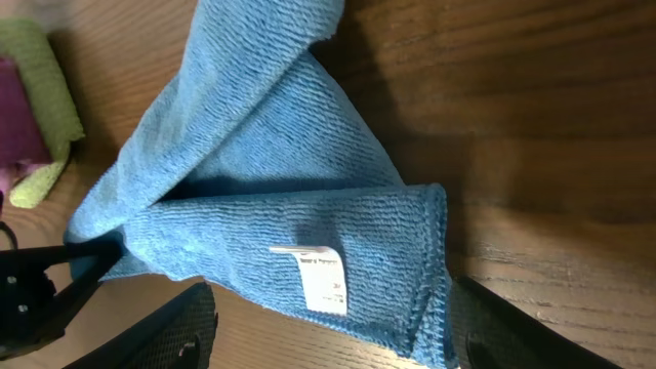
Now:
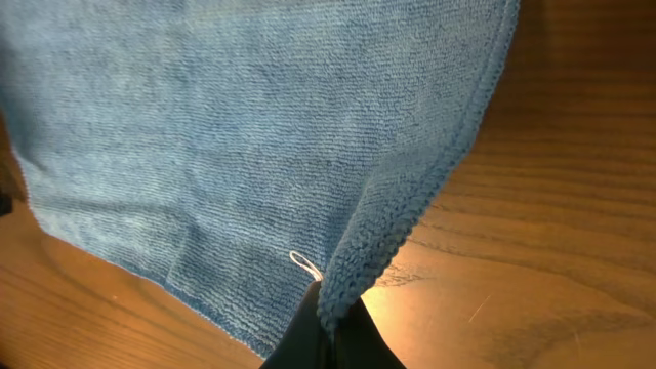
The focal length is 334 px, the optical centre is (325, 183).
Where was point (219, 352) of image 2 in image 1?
out of view
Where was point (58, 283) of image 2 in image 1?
out of view
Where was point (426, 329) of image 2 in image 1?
out of view
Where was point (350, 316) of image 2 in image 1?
on the gripper
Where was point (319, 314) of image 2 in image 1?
on the gripper
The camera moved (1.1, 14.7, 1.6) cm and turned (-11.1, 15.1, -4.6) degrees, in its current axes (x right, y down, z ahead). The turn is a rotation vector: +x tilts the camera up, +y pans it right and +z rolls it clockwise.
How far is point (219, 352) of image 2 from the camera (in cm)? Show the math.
Same point in image 1: out of view, so can't triangulate
Estimated depth ≈ 21.2 cm
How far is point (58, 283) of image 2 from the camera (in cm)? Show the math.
Same point in image 1: out of view, so can't triangulate
Estimated depth ≈ 25.8 cm
